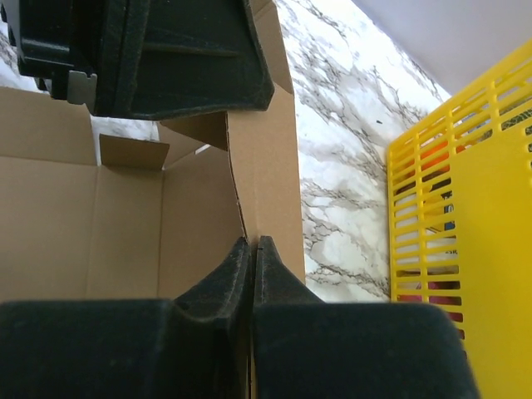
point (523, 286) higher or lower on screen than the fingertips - lower
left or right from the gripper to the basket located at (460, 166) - right
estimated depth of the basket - 13.0 in
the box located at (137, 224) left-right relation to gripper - left
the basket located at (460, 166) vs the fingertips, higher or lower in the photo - higher
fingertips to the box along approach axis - 4.0 in
